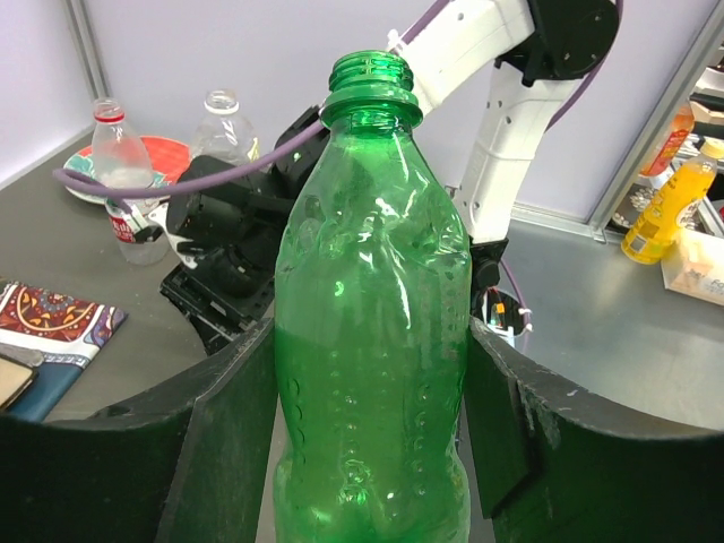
depth of the surface at (236, 359)
(in inches)
4.2 inches
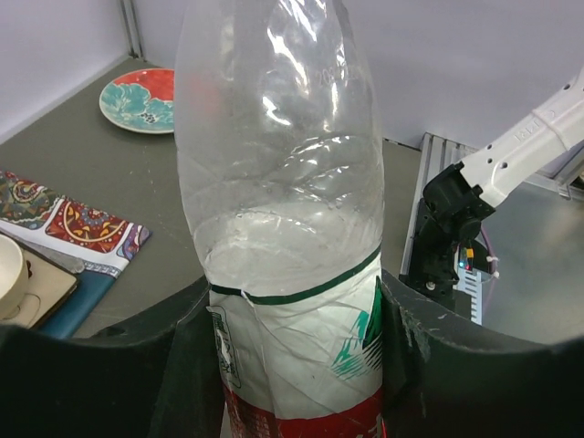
depth of the surface at (389, 303)
(in inches)
3.8 inches
